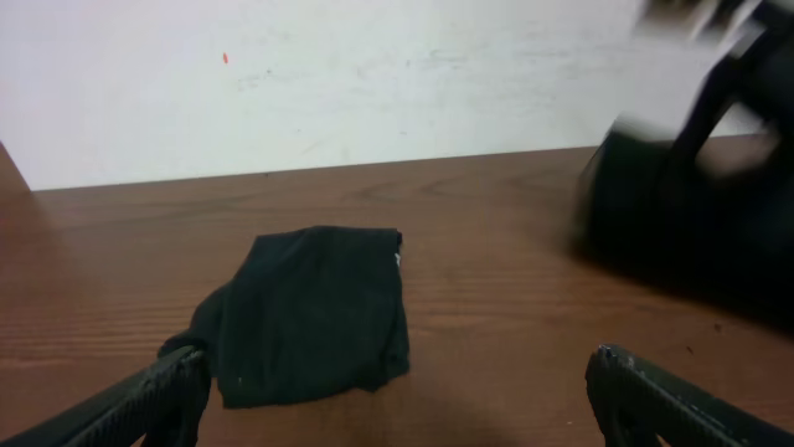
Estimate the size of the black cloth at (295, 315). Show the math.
True size ≈ 17.0 cm
Edge pixels: (190, 325), (402, 306)
Size in the image = √((402 − 190)² + (325 − 306)²) = 213 px
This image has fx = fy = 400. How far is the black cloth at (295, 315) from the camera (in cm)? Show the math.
Depth = focal length × true size ÷ size in the image = 400 × 17.0 ÷ 213 = 31.9 cm
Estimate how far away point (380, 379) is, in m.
0.278
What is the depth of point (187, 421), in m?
0.086
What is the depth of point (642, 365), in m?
0.081
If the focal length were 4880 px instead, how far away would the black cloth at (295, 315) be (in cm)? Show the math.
Depth = focal length × true size ÷ size in the image = 4880 × 17.0 ÷ 213 = 389.5 cm
